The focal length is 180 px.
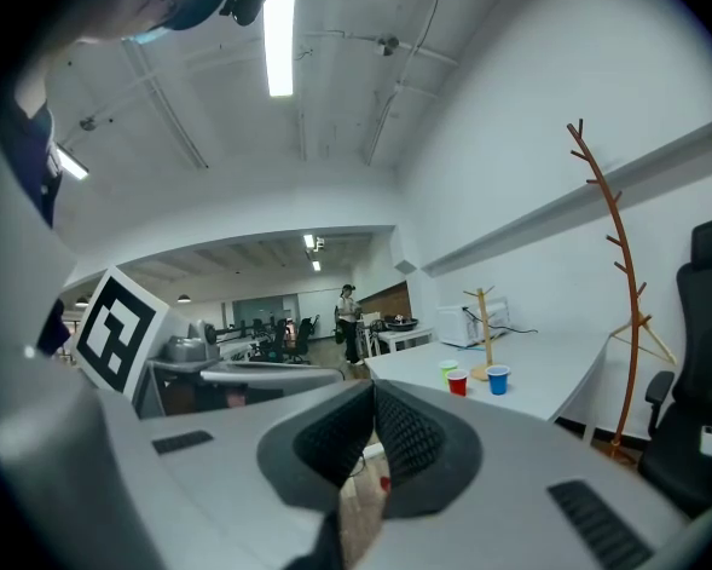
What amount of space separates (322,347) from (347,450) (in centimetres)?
541.6

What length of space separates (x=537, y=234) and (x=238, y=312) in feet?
21.660

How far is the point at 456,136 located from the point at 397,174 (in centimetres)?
134.5

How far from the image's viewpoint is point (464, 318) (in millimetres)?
913

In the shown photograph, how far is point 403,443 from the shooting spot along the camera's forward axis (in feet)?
0.233

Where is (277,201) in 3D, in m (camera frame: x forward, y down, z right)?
(2.165, -1.072, -1.027)

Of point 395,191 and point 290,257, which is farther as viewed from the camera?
point 290,257

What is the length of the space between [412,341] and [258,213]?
2.779 metres

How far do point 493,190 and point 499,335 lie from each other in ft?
3.340

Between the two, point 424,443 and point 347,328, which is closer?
point 424,443

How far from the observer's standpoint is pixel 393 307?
12.370ft

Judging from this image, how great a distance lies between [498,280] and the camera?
120.8cm

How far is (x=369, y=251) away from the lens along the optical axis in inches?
183.75

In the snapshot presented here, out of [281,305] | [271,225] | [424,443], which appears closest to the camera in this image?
[424,443]

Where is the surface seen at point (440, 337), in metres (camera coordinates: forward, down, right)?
(1.145, 0.361, 0.580)

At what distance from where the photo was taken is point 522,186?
76.8cm

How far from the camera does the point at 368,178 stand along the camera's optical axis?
7.869 ft

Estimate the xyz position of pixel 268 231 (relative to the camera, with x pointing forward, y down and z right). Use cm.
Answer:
(210.2, -64.9, -107.3)

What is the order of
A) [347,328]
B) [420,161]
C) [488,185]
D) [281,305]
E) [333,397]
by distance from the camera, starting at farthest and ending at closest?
[281,305] → [347,328] → [420,161] → [488,185] → [333,397]

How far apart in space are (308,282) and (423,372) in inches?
206.27

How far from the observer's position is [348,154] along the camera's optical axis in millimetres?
2412

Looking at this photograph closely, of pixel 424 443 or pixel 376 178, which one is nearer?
pixel 424 443

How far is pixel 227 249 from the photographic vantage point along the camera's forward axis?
469.3 cm
